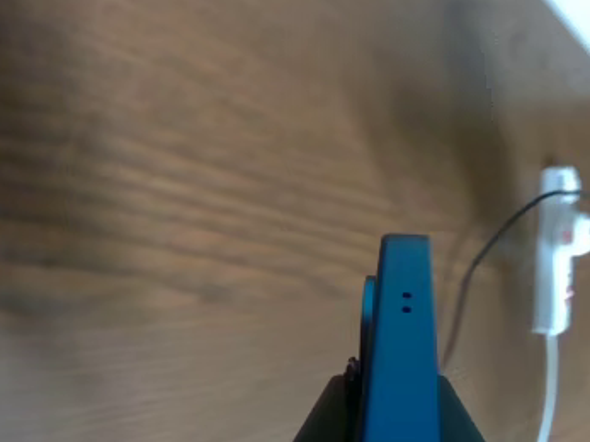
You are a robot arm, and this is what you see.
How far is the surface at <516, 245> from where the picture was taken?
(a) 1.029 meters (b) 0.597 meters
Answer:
b
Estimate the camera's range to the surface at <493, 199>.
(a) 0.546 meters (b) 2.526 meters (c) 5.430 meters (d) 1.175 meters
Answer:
a
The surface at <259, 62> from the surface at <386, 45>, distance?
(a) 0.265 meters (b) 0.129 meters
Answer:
b
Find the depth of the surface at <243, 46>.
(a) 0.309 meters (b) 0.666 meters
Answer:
a
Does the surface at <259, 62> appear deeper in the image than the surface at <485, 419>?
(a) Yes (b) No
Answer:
b
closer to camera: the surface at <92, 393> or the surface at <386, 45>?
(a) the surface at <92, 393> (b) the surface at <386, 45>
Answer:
a
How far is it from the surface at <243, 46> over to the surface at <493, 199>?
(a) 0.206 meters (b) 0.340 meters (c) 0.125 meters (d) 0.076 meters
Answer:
b
